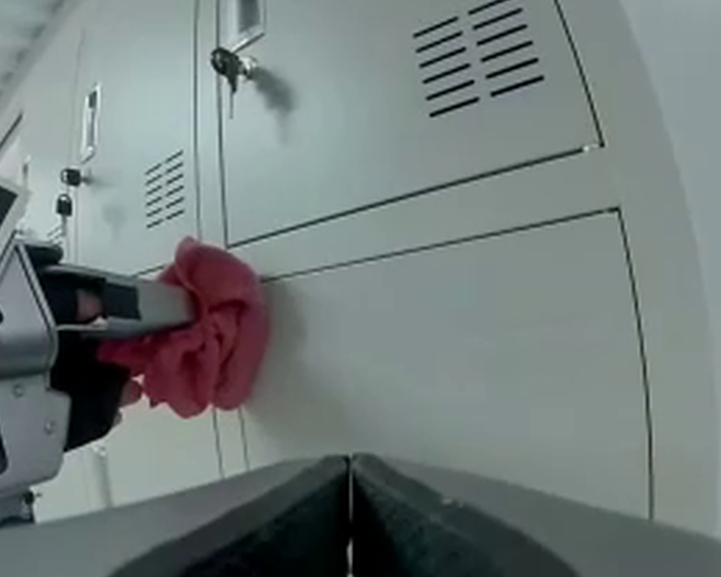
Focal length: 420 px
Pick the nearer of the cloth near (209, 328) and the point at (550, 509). the point at (550, 509)
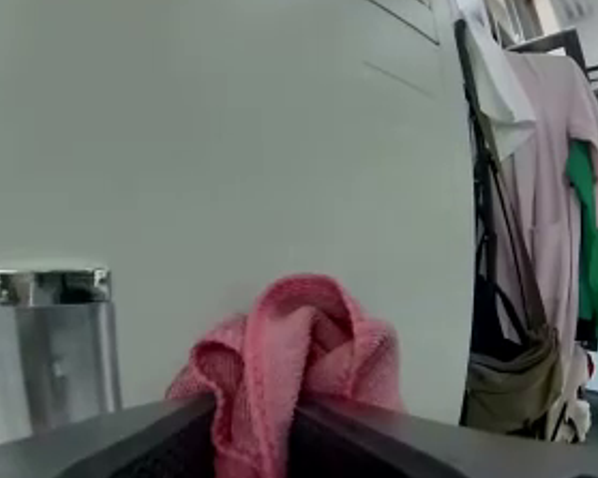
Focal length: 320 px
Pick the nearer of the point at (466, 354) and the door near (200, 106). the door near (200, 106)
